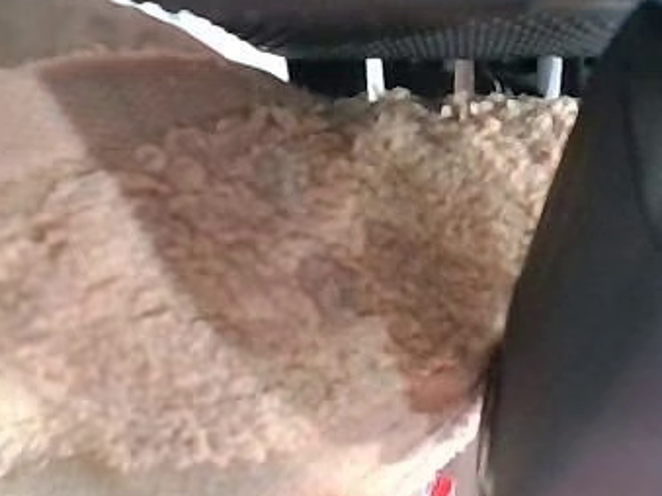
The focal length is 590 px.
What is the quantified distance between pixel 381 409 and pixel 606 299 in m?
0.051

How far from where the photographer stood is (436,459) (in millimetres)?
113

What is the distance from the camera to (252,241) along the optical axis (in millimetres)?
111

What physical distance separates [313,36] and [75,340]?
0.067 metres

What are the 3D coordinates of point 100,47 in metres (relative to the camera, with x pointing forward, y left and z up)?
(0.115, 0.040, 0.036)

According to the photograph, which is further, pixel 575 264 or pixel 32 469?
pixel 32 469

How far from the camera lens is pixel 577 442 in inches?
3.45

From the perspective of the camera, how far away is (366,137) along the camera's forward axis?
104 millimetres

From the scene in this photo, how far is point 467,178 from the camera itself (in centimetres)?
9.7

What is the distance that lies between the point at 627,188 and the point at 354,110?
0.053 metres

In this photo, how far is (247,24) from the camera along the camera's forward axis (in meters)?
0.076

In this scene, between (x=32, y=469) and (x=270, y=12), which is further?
(x=32, y=469)

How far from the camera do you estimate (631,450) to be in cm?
8.3

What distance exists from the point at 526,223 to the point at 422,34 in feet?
0.117

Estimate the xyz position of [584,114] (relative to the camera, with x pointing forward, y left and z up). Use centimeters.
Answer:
(6.8, -3.1, 1.7)

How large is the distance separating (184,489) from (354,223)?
0.052 m

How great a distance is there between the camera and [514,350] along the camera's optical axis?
94 millimetres

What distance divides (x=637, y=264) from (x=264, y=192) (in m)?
0.066

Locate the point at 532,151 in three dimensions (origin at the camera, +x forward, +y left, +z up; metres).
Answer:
(0.092, -0.033, 0.016)

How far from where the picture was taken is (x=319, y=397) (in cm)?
11.0

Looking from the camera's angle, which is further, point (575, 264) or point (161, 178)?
point (161, 178)
